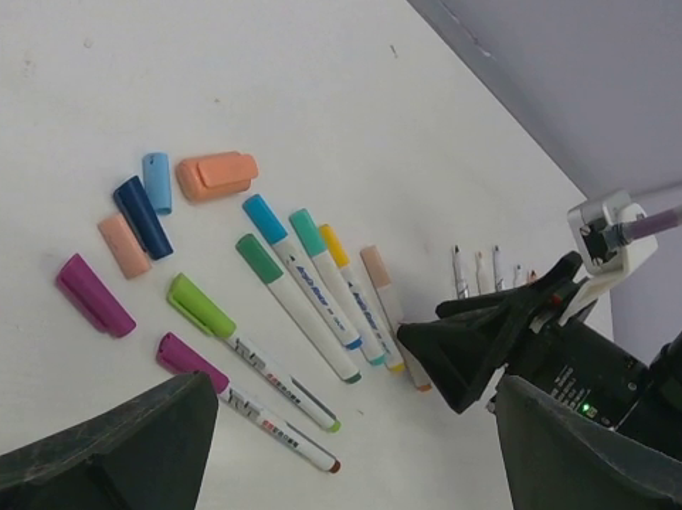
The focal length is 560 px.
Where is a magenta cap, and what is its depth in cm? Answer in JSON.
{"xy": [78, 282], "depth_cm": 24.3}
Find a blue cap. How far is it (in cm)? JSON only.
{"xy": [255, 207], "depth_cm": 33.2}
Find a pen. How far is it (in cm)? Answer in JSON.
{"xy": [173, 353], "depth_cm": 27.3}
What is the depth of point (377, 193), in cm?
44.2
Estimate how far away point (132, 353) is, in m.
0.27
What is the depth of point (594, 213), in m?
0.30
